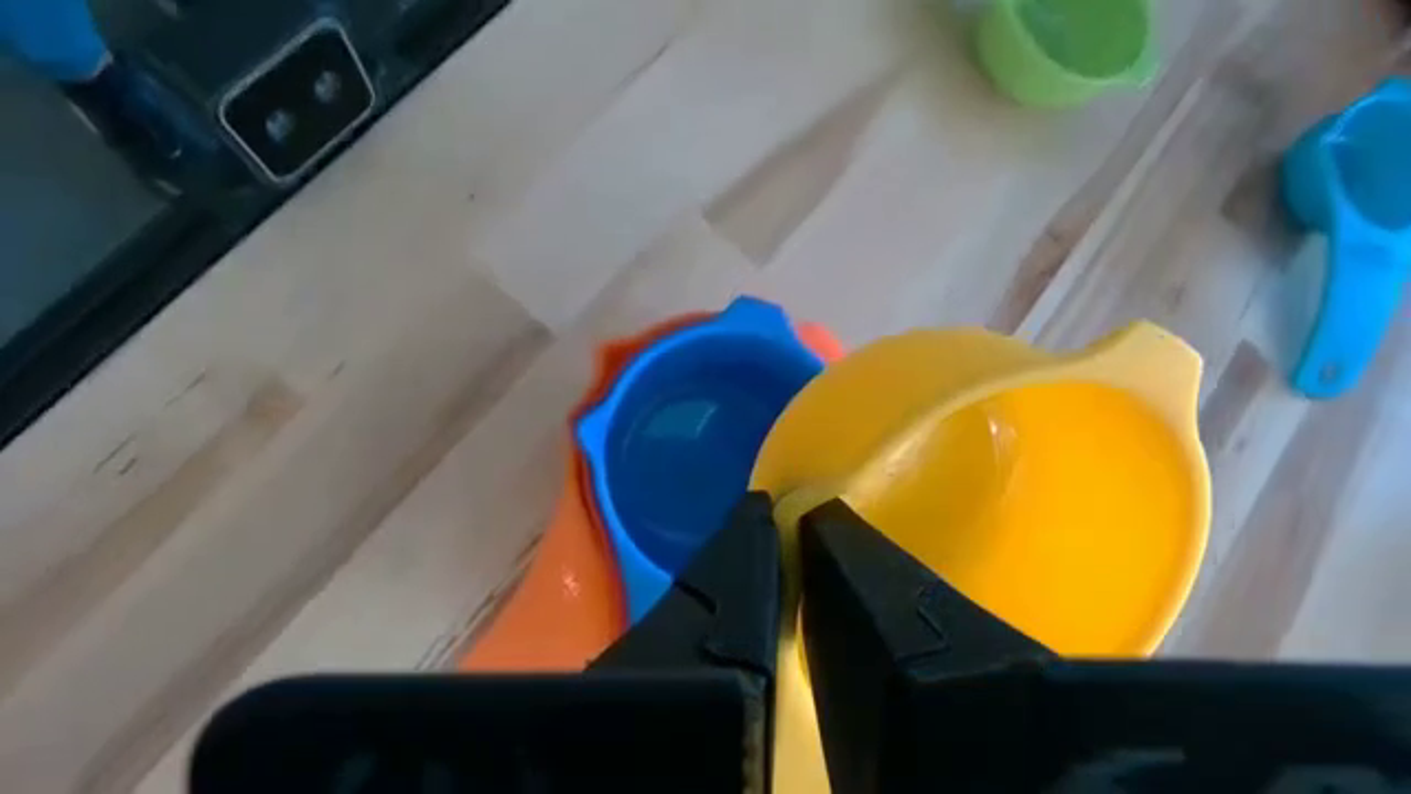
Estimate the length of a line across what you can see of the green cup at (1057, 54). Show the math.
Physical span ≈ 6.8 cm
Edges: (979, 54), (1156, 54)
Apparent span = 1156 - 979 = 177 px
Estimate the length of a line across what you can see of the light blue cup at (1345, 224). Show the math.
Physical span ≈ 12.2 cm
Edges: (1345, 111), (1345, 389)
Apparent span = 389 - 111 = 278 px
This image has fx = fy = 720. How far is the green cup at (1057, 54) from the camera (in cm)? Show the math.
Distance = focal length × physical span / apparent span = 720 × 6.8 / 177 = 27.7 cm
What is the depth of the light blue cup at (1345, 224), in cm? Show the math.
Distance = focal length × physical span / apparent span = 720 × 12.2 / 278 = 31.6 cm
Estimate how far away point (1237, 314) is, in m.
0.319
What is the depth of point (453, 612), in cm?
23.1
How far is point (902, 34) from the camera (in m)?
0.298
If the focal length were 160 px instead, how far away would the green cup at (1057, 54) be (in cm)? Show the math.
Distance = focal length × physical span / apparent span = 160 × 6.8 / 177 = 6.1 cm
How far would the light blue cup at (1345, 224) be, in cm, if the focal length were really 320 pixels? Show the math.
Distance = focal length × physical span / apparent span = 320 × 12.2 / 278 = 14.0 cm
